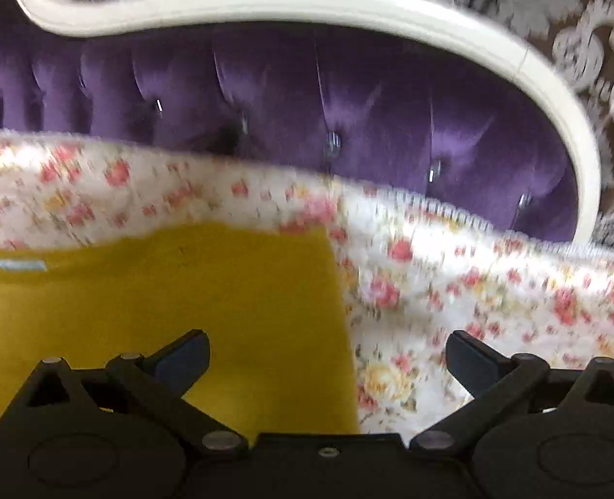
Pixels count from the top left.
What's the distance from my viewpoint to the spot at (71, 214)?
(A) 11 inches
(B) 6 inches
A

What's the depth of the spot at (564, 232) in this frame?
(A) 9 inches
(B) 13 inches
B

Depth of the spot at (579, 32) from the viewer?
(A) 10 inches
(B) 19 inches
A

What's the z-distance of the spot at (85, 50) from the camera?
(A) 7 inches
(B) 13 inches
(C) 2 inches
(D) 3 inches
B

